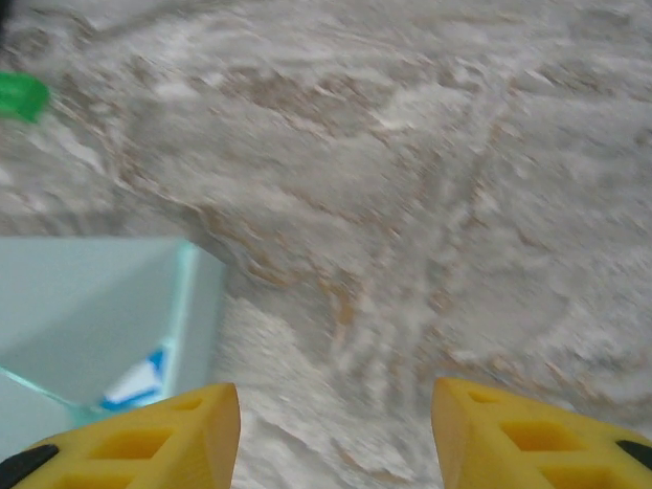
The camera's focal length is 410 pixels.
<question>What is the distance between the point at x=354, y=251 and the point at x=411, y=157, measured point to point (meters)? Roughly is fine.</question>
<answer>0.06 meters</answer>
<question>Please report the distance between the lens and the point at x=216, y=174. [meters] Roughly is fine.</question>
<answer>0.26 meters</answer>
<question>Find the distance between the point at x=356, y=21 and the camera. [meters] Roughly is fine.</question>
<answer>0.27 meters</answer>
<question>What's the distance to the point at x=354, y=251 from the camera position (meters)? Roughly is fine.</question>
<answer>0.23 meters</answer>
